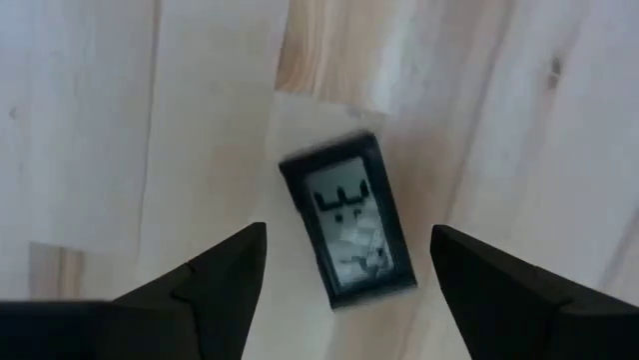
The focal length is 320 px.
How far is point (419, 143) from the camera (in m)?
0.128
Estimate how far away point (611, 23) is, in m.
0.119
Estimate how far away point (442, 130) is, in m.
0.127
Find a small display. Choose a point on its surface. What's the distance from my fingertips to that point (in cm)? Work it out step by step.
Where the fingertips would meet: at (351, 236), depth ~ 10.9 cm
Small display: at (348, 222), depth ~ 12.1 cm
Forward = object depth - fingertip depth = 12.1 - 10.9 = 1.2 cm
Right of the fingertips ~ 0.0 cm
Down from the fingertips ~ -0.3 cm
Straight-line distance = sqrt(forward**2 + right**2 + down**2) = sqrt(1.2**2 + 0.0**2 + (-0.3)**2) = 1.2 cm
